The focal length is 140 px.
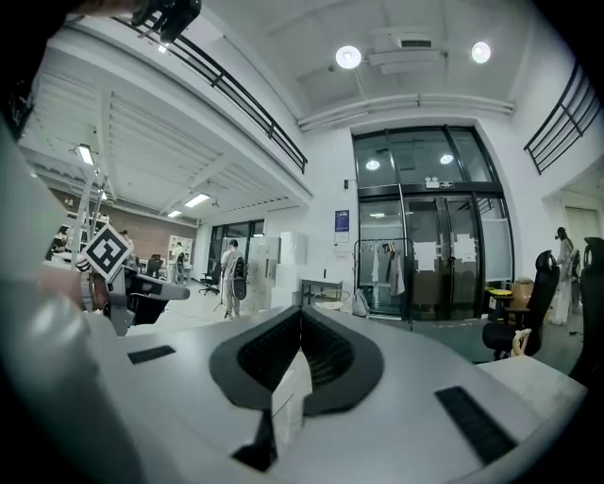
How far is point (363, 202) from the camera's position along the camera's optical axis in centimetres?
282.0

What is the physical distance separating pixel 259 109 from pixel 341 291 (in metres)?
3.488

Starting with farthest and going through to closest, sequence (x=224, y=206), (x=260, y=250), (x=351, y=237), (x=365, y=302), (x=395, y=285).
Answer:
(x=224, y=206)
(x=260, y=250)
(x=351, y=237)
(x=365, y=302)
(x=395, y=285)

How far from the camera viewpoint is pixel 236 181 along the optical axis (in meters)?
2.590

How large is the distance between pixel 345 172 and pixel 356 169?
0.291m

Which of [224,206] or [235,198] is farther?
[224,206]

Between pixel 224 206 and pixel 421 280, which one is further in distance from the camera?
pixel 224 206

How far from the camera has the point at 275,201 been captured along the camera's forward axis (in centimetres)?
354.6

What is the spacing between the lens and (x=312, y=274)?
2.767m

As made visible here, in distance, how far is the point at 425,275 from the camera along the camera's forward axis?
2065 millimetres

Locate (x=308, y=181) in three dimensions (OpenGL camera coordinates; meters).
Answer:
(0.108, 1.175, -2.847)

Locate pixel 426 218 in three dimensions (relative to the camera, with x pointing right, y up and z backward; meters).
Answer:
(2.332, 0.373, -2.200)

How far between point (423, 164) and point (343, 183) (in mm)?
1840

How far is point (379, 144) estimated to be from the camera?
282.5cm

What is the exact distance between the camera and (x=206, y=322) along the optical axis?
208.5cm

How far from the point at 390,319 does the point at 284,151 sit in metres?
3.803

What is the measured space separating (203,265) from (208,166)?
393.9 centimetres

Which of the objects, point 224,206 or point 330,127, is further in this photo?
point 224,206

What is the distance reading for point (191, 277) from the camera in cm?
478.2

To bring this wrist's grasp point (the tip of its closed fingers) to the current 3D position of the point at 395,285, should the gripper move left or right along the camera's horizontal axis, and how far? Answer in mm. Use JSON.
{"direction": "right", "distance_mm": 1380}

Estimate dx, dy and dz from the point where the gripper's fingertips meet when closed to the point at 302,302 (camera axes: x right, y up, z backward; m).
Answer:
(-0.002, -1.144, -2.457)

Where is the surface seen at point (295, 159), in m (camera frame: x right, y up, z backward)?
(-0.162, 1.817, -3.029)

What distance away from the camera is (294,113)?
3.006 metres

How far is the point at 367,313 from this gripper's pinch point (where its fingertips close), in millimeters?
2567

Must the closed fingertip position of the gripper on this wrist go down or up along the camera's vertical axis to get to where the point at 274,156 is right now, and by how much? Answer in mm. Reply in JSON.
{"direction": "up", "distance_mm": 1266}

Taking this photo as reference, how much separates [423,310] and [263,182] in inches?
152.43

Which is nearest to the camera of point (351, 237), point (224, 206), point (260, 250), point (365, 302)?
point (365, 302)
